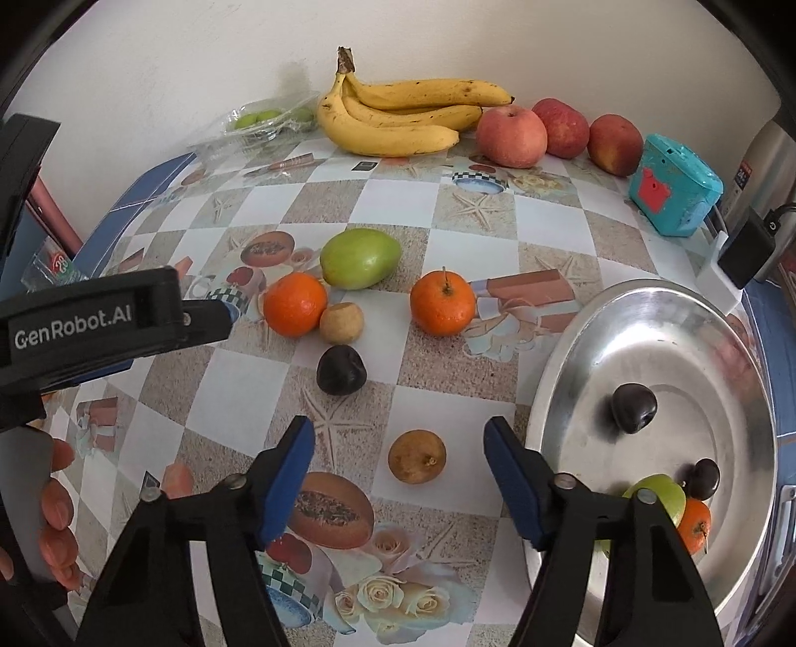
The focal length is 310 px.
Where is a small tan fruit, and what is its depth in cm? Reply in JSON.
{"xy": [344, 320], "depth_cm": 16.6}
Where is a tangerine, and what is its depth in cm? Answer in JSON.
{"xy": [294, 304], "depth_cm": 16.3}
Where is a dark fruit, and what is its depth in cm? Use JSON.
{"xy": [634, 405], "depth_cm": 12.4}
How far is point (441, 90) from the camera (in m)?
0.249
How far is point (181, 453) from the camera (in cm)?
15.5
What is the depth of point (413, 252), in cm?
21.0
